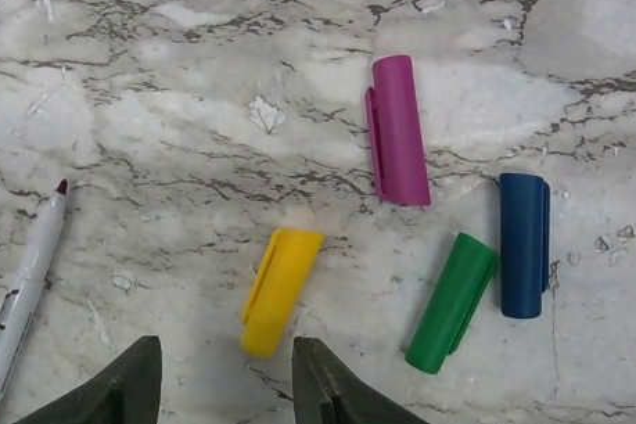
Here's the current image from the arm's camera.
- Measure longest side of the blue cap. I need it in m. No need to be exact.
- 0.04 meters
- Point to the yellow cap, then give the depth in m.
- <277, 294>, 0.16 meters
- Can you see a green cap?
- Yes
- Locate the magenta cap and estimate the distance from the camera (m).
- <398, 130>, 0.15 meters
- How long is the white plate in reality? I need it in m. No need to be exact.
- No white plate in view, so I can't say.
